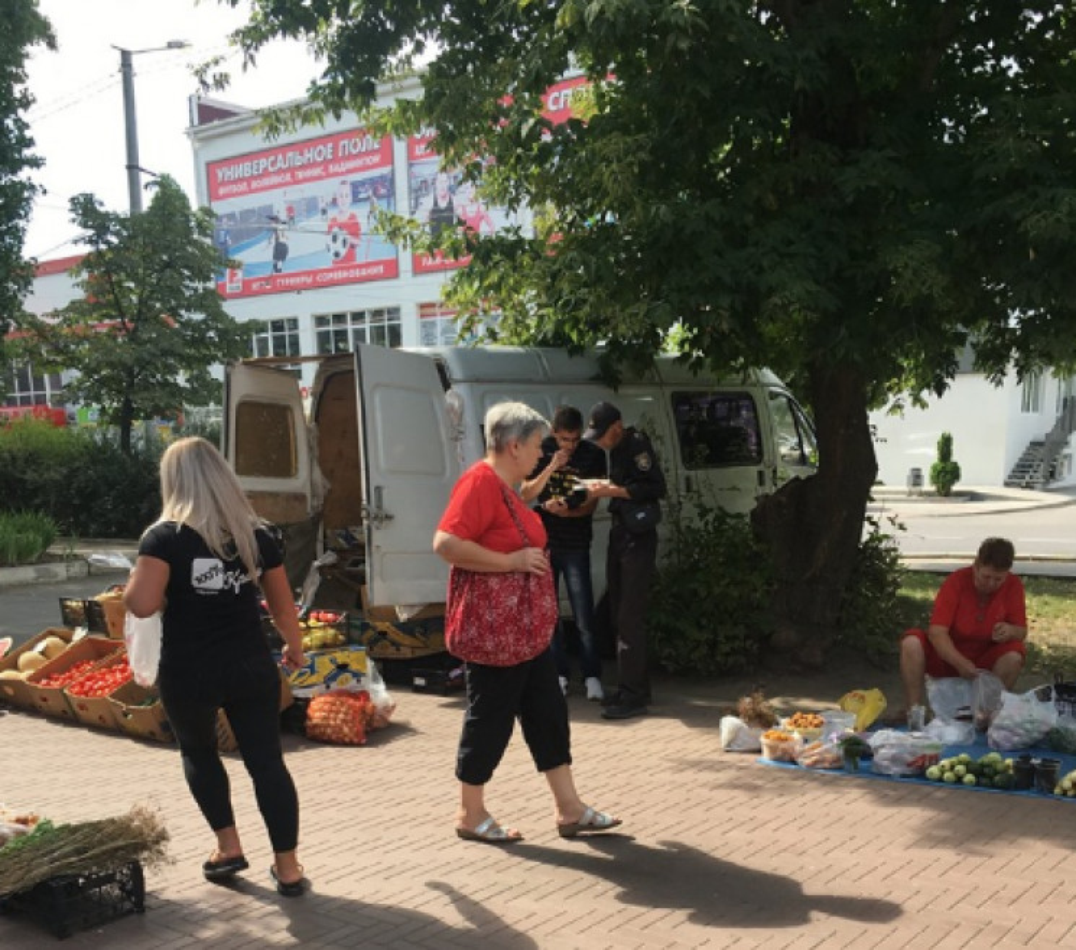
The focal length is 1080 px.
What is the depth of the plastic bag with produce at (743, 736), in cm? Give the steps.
Opposite edges: (719, 732), (763, 732)
Actual size ≈ 25.2 cm
Size in the image = 763 - 719 = 44 px
Distance from the camera = focal length * actual size / size in the image = 1080 * 25.2 / 44 = 618.5 cm
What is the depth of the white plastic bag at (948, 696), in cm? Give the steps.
Opposite edges: (927, 699), (972, 699)
Actual size ≈ 26.4 cm
Size in the image = 972 - 927 = 45 px
Distance from the camera = focal length * actual size / size in the image = 1080 * 26.4 / 45 = 633.6 cm
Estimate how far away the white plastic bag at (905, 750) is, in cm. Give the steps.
Opposite edges: (868, 744), (941, 751)
Actual size ≈ 38.4 cm
Size in the image = sqrt((941 - 868)^2 + (751 - 744)^2) = 73 px
Distance from the camera = focal length * actual size / size in the image = 1080 * 38.4 / 73 = 568.1 cm
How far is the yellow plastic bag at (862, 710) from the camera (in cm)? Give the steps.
Opposite edges: (842, 711), (878, 689)
Actual size ≈ 25.4 cm
Size in the image = sqrt((878 - 842)^2 + (711 - 689)^2) = 42 px
Distance from the camera = focal length * actual size / size in the image = 1080 * 25.4 / 42 = 653.1 cm
